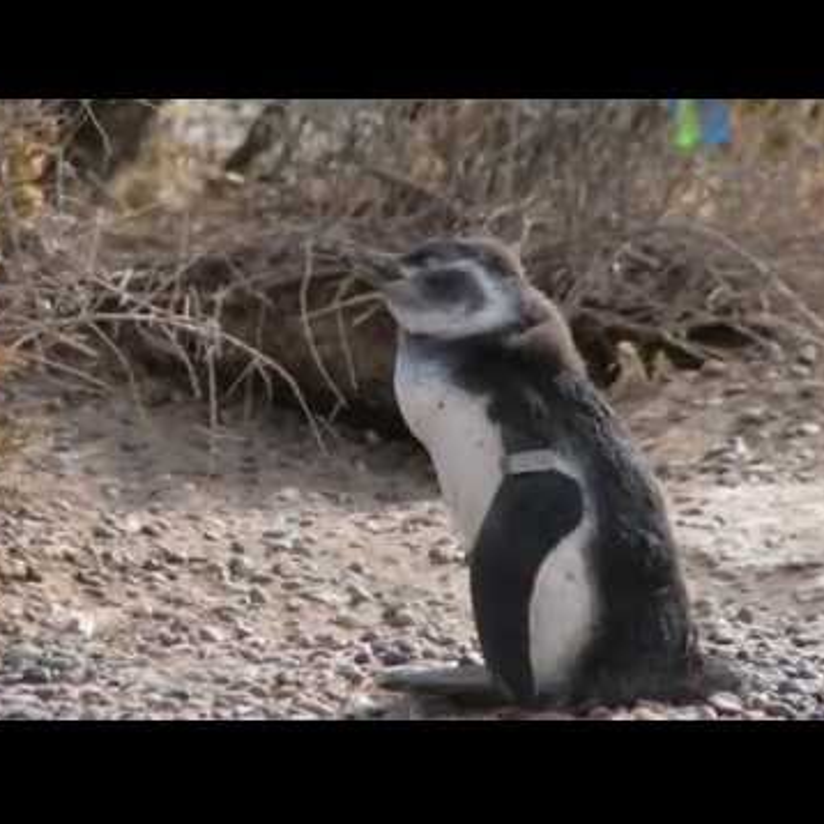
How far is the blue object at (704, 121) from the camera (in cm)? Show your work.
Opposite edges: (672, 124), (732, 124)
Real size: about 21.1 cm
Size in the image = 732 - 672 = 60 px
Focal length: about 4490 px
Depth = focal length * real size / size in the image = 4490 * 21.1 / 60 = 1579.0 cm
